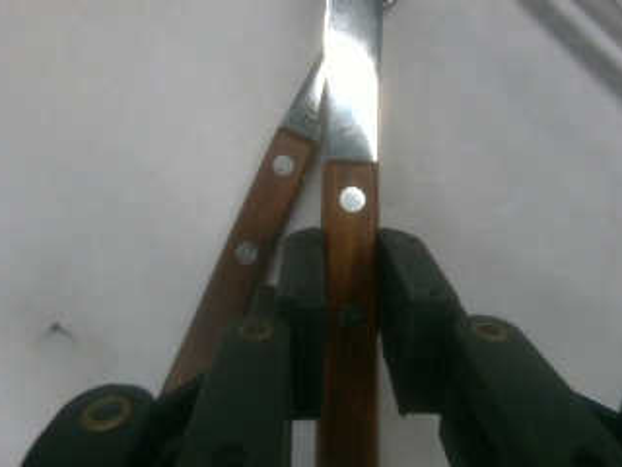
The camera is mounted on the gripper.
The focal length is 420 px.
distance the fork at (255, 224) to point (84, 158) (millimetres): 61
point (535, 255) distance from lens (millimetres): 127
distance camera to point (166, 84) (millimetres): 133
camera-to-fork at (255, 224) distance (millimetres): 120
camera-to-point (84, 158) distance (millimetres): 132
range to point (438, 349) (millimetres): 69
